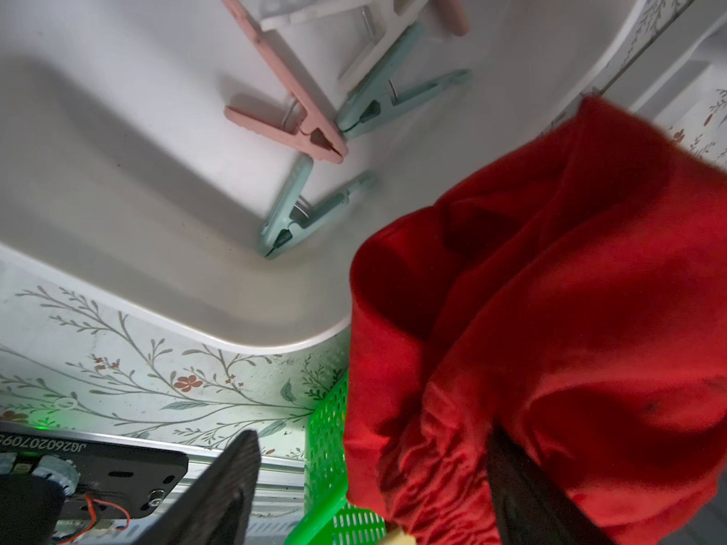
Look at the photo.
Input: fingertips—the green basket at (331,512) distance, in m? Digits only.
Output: 0.120
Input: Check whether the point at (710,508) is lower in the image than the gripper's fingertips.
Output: yes
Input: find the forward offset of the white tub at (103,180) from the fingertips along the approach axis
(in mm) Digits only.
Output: 71
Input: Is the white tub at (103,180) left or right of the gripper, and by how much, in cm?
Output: 11.5 left
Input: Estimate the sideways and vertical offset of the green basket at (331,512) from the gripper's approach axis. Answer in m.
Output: 0.024 left, 0.111 down
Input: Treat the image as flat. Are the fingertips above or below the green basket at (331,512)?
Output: above
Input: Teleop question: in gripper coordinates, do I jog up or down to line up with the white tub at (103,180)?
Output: up
